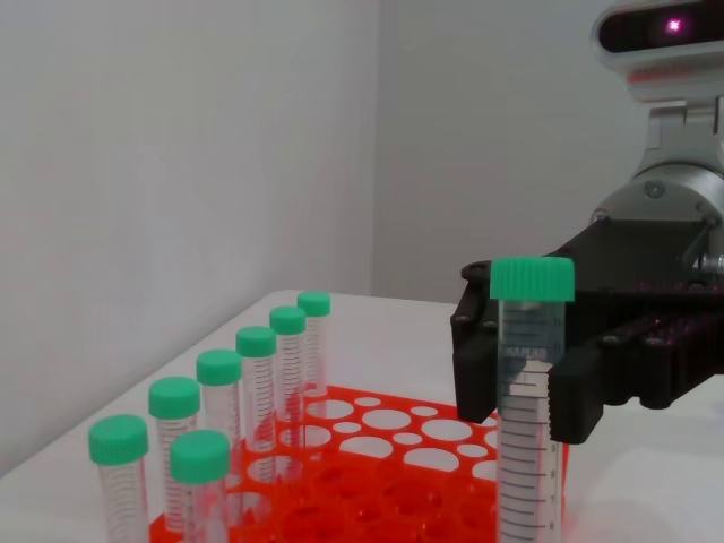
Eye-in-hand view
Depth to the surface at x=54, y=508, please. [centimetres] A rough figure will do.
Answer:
41
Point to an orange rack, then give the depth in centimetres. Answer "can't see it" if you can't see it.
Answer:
x=385, y=453, 38 cm
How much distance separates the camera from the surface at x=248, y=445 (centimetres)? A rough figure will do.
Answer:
37
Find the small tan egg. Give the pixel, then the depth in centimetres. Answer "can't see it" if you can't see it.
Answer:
can't see it
